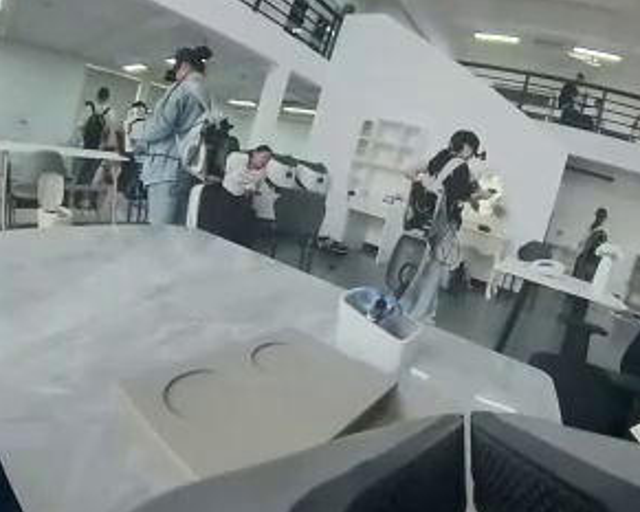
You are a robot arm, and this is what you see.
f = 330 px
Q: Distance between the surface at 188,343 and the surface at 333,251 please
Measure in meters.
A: 3.66 metres
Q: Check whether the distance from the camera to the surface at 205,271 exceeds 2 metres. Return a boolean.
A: False
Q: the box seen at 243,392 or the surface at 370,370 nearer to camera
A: The box seen at 243,392
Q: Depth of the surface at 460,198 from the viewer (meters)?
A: 2.08 metres
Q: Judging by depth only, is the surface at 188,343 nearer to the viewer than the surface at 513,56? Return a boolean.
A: True
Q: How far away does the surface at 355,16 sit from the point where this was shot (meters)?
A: 4.57 metres
